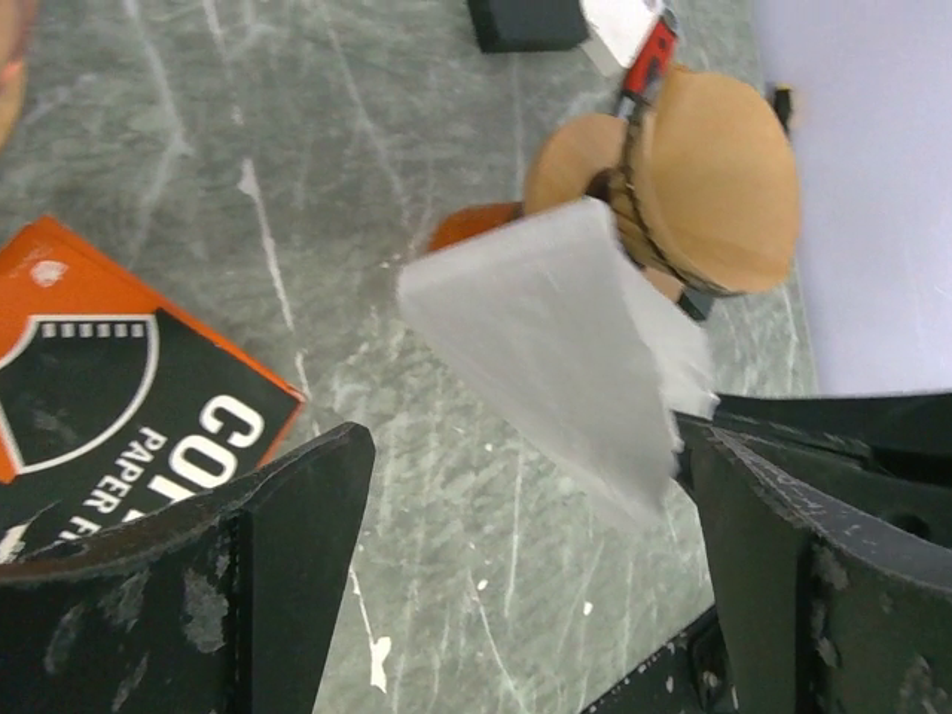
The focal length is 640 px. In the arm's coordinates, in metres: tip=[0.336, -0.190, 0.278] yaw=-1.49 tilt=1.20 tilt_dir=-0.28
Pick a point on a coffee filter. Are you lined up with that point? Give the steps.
Coffee filter: pixel (552, 359)
Where the gripper would land, going straight down: (218, 453)
Gap right in the picture ≈ 0.012 m
Gap up in the picture ≈ 0.020 m
Picture right, in the arm's axes = (cos(yaw), sin(yaw)) = (cos(-1.49), sin(-1.49)) = (0.081, -0.997)
Picture up, in the arm's axes = (-sin(yaw), cos(yaw)) = (0.997, 0.081)
Move = gap right × picture right + gap up × picture up = 0.012 × (0.081, -0.997) + 0.020 × (0.997, 0.081) = (0.021, -0.010) m
New position = tip + move = (0.336, -0.190) + (0.021, -0.010) = (0.357, -0.200) m
Length of the move = √(0.021² + (-0.010)²) = 0.023 m
Lined up (within 0.02 m)? 0.023 ≥ 0.02, so no
